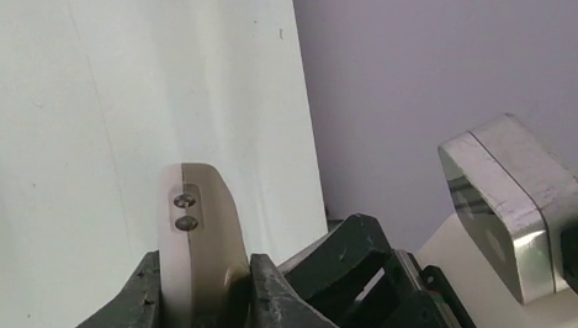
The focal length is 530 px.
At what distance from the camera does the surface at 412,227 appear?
approx. 34.0 in
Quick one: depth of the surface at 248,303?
approx. 4.8 in
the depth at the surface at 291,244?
approx. 29.9 in
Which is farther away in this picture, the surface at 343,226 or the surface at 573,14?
the surface at 573,14
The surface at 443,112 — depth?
approx. 32.1 in
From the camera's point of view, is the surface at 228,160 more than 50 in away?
no
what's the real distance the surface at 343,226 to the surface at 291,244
approx. 22.2 in
